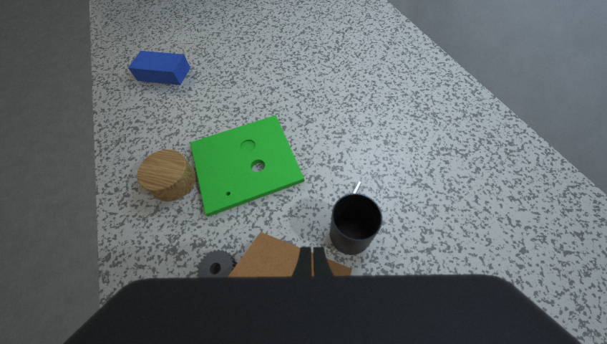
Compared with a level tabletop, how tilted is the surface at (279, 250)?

29°

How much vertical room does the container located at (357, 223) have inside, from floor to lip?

5.2 centimeters

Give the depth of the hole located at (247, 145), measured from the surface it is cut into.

0.3 centimeters

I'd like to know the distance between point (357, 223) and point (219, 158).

18.0 centimeters

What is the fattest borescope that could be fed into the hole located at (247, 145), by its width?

1.9 centimeters

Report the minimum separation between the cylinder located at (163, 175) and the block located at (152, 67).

14.2 centimeters

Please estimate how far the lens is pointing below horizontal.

60°

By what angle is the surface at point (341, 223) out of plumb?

90°

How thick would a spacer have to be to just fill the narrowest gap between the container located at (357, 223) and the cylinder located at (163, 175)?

16.7 centimeters

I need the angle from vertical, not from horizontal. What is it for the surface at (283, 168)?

90°

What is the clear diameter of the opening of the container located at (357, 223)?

4.1 centimeters

